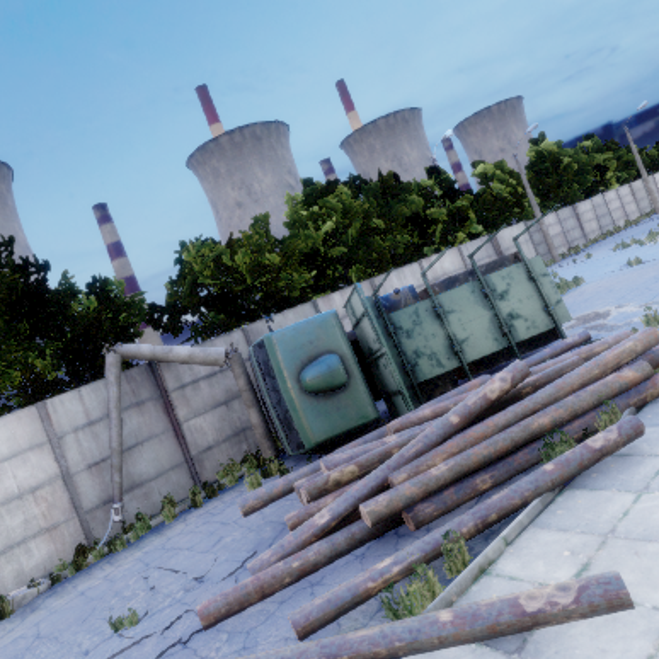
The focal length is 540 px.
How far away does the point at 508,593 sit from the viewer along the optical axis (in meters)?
6.00

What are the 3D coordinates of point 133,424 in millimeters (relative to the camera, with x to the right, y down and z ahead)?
(-5087, 2443, 14000)

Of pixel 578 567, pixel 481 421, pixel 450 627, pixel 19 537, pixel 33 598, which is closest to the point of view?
pixel 450 627

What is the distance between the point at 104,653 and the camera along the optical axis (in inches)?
307

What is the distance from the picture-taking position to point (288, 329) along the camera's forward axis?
1263 centimetres

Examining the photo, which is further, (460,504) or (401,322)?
(401,322)

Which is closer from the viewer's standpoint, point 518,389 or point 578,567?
point 578,567

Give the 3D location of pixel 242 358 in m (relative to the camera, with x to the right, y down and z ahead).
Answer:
(-2.35, 0.75, 14.56)

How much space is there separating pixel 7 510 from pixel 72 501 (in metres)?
1.36

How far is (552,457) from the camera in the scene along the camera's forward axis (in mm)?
8135

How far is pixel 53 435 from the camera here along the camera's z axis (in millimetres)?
12874

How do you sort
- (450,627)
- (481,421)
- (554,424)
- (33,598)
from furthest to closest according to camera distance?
(33,598), (481,421), (554,424), (450,627)

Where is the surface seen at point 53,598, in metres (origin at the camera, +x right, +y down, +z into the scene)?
(-5.47, 5.29, 10.81)

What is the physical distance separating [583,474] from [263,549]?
519 cm

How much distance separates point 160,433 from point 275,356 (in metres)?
4.22

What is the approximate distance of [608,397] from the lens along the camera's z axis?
30.1 ft

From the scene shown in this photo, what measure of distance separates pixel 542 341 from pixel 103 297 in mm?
15281

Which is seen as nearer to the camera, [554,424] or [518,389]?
[554,424]

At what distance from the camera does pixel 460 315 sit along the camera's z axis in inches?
597

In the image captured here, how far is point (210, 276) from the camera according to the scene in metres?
18.8

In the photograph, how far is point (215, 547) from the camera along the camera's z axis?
10327 millimetres

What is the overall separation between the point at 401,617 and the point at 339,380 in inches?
257

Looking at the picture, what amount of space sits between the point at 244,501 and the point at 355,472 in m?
2.06
